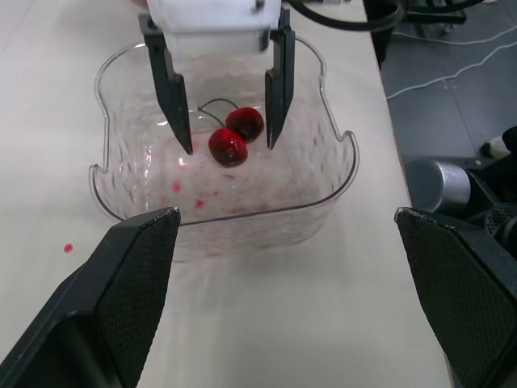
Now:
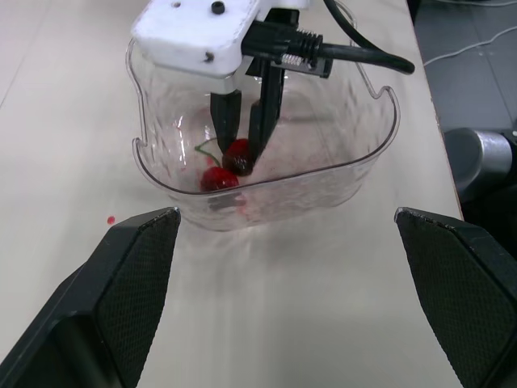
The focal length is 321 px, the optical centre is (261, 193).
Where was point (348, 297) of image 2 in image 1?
[310, 334]
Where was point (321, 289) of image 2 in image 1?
[283, 327]
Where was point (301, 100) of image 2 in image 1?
hidden
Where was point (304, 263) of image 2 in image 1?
[268, 300]
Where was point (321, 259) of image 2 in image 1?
[285, 295]
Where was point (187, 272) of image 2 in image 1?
hidden
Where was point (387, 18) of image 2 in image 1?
[354, 58]
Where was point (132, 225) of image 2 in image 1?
on the gripper
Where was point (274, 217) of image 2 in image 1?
[239, 251]
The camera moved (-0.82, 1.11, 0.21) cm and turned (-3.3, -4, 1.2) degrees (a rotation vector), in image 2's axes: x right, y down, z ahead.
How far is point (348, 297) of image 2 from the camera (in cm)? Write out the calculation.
Same point in image 1: (310, 334)
Lens distortion: small
With the camera's turn undone = (310, 334) rotated by (3.3, 4, -1.2) degrees = (335, 313)
Parallax in y = 313 − 297 = 16 px
Pixels from centre = 313 − 193 = 120 px
Depth = (focal length × move down − pixels from centre × move ahead) ÷ parallax = (321 × 1.11 − 120 × 0.21) ÷ 16 = (356.31 − 25.2) ÷ 16 = 331.11 ÷ 16 = 20.7 cm
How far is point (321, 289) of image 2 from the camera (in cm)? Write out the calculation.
Same point in image 1: (283, 327)
Lens distortion: small
With the camera's turn undone = (283, 327) rotated by (3.3, 4, -1.2) degrees = (308, 306)
Parallax in y = 306 − 289 = 17 px
Pixels from centre = 306 − 193 = 113 px
Depth = (focal length × move down − pixels from centre × move ahead) ÷ parallax = (321 × 1.11 − 113 × 0.21) ÷ 17 = (356.31 − 23.73) ÷ 17 = 332.58 ÷ 17 = 19.6 cm
